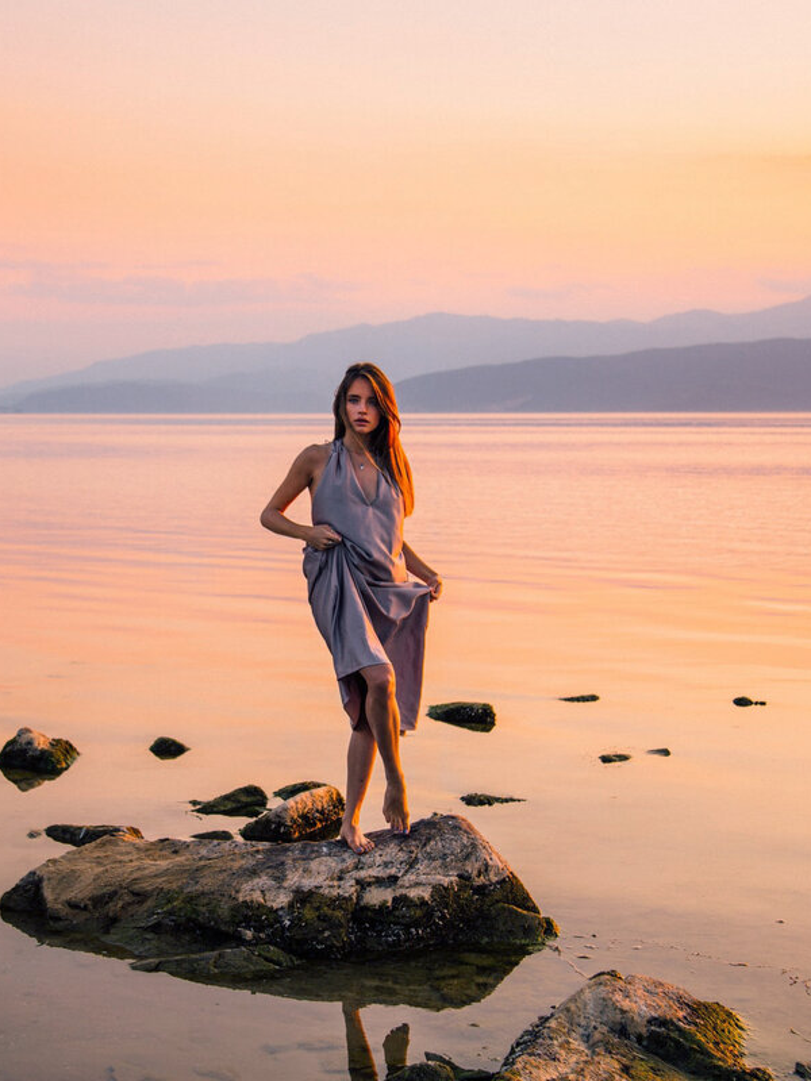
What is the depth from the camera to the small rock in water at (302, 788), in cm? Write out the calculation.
Edge pixels: (275, 797), (319, 781)
Actual span parallel to the image plane ≈ 31.3 cm
Span in the image = √((319 − 275)² + (797 − 781)²) = 47 px
Focal length ≈ 1400 px
Distance from the camera = focal length × actual span ÷ span in the image = 1400 × 31.3 ÷ 47 = 932.3 cm
